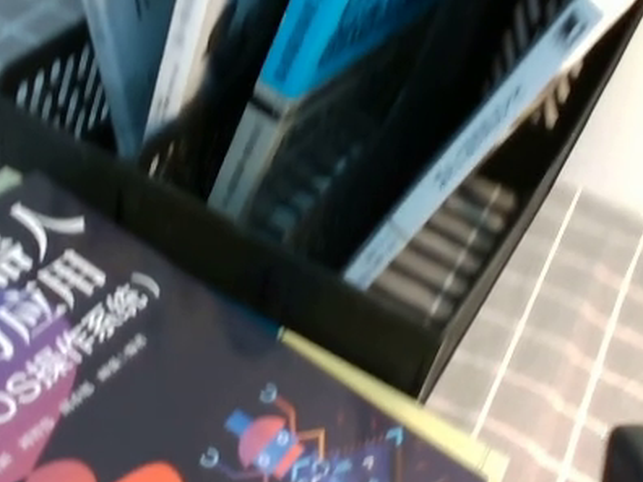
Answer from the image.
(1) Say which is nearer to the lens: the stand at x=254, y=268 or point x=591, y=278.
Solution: stand at x=254, y=268
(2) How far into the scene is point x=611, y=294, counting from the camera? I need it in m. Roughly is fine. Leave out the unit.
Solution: 0.62
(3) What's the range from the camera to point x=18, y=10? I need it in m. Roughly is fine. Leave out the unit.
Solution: 0.66
